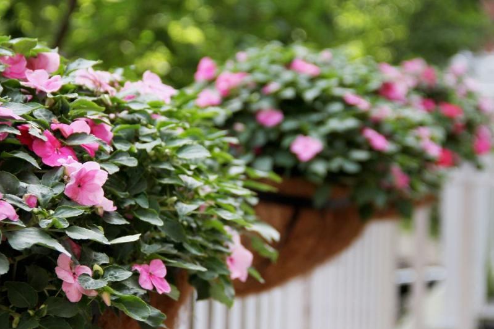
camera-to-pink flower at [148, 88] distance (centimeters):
109.4
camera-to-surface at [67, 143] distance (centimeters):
89.3
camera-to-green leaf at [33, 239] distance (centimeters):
80.4
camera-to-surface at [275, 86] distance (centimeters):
149.8
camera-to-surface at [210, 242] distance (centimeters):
103.1
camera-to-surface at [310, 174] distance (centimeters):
147.2
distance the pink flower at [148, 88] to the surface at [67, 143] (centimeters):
22.0
